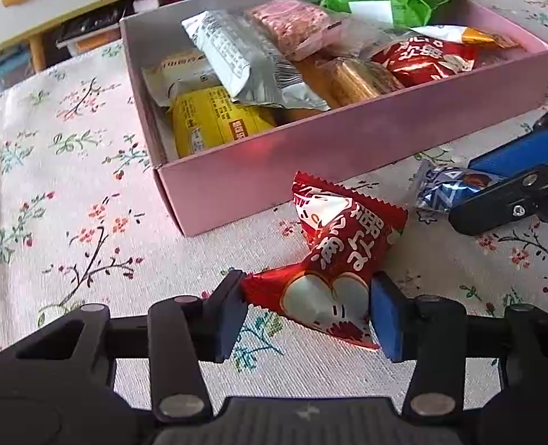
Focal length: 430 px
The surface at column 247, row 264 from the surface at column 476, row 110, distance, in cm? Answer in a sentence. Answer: A straight line from the surface at column 247, row 264 to the surface at column 476, row 110 would be 15.1 centimetres long.
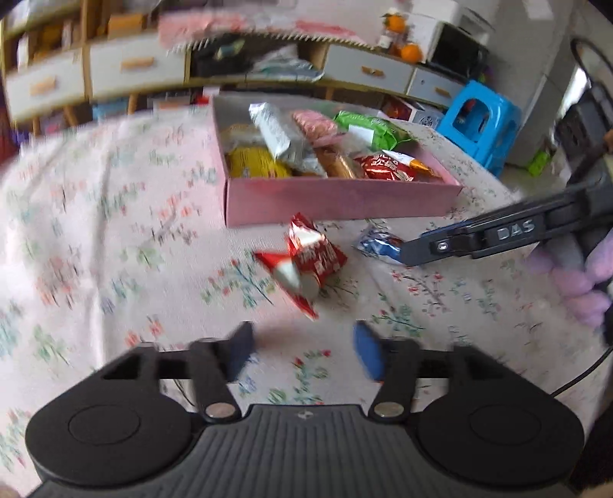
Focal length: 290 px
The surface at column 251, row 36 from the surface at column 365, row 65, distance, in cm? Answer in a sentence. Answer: A straight line from the surface at column 251, row 36 to the surface at column 365, row 65 would be 50.0 centimetres long.
